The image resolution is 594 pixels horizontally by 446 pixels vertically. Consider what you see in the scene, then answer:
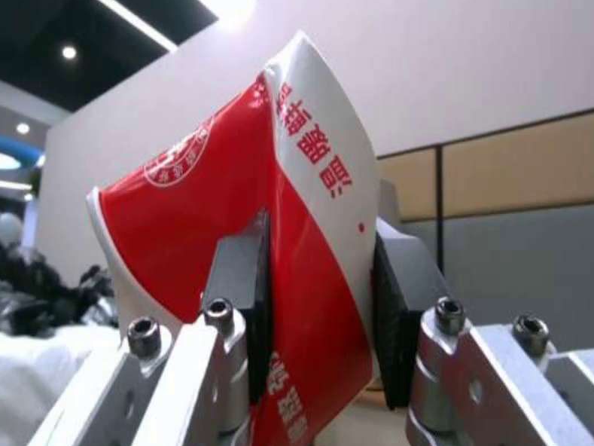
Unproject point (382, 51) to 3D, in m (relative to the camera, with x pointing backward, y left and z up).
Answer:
(-1.612, -0.368, 0.559)

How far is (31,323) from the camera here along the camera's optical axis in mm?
821

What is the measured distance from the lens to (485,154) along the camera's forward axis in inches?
52.23

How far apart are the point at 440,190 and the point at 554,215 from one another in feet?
1.199

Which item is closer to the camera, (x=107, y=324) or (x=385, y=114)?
(x=107, y=324)

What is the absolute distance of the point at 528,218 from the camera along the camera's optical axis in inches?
48.25

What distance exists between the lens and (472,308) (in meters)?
1.306

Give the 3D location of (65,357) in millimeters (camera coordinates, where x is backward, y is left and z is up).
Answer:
(-649, 425, -185)

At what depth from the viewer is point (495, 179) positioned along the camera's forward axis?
129.8cm

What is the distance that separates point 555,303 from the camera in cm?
115.9

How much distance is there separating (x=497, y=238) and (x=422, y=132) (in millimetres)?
413

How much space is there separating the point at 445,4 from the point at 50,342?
1558 mm

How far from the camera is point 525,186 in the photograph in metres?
1.239

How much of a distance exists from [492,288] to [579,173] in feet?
1.205

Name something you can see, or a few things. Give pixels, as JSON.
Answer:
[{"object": "cup", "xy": [223, 209]}]

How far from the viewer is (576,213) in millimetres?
1145

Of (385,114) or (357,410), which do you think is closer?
(357,410)
